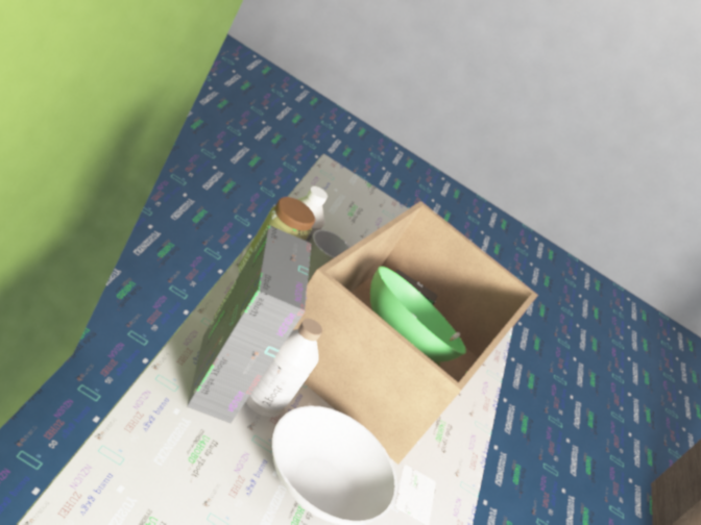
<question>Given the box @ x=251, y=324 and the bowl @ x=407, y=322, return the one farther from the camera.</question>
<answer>The bowl</answer>
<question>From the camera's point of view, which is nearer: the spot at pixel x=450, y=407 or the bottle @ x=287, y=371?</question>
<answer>The bottle @ x=287, y=371</answer>
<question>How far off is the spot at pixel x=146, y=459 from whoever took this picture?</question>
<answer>3.6 ft</answer>
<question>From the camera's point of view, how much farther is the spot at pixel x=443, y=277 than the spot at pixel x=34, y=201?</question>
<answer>0.7 ft</answer>
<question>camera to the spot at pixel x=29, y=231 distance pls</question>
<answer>4.7 ft</answer>
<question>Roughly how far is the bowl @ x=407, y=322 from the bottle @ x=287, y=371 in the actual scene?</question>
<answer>0.7 ft</answer>
